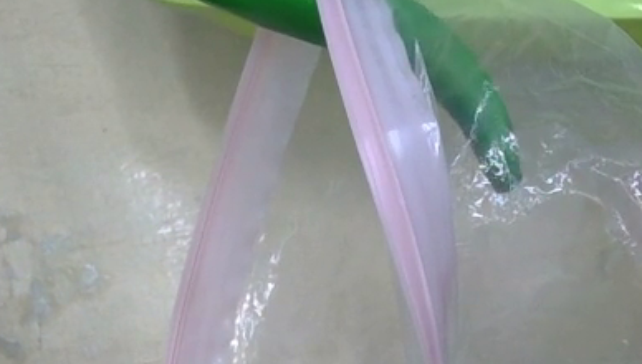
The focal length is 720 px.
In camera coordinates, the surface at (2, 308) has a depth of 34 cm.
Of the surface at (40, 340) and the surface at (283, 9), the camera is farther from the surface at (40, 340).
The estimated depth of the surface at (65, 42) from the camera is 37 cm.
The surface at (158, 305) sits 32 cm from the camera.
The distance of the surface at (158, 305) from the surface at (283, 9) is about 21 cm.
The estimated depth of the surface at (129, 71) from the camera is 35 cm.
